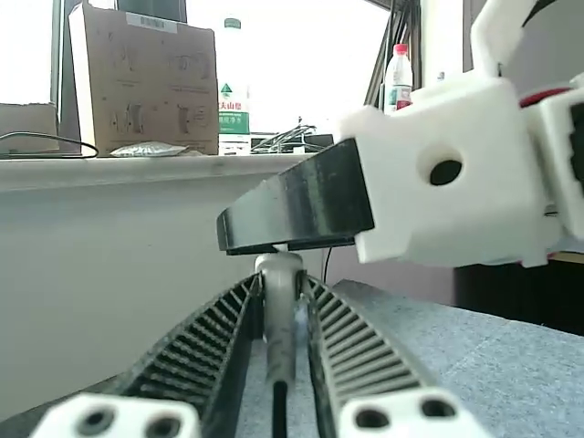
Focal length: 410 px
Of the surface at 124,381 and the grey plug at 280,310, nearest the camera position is the surface at 124,381.
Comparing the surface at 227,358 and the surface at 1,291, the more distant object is the surface at 1,291.
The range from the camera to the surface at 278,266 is 13.6 cm.
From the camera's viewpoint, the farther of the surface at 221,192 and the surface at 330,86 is the surface at 330,86.
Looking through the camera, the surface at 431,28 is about 115.1 cm away.
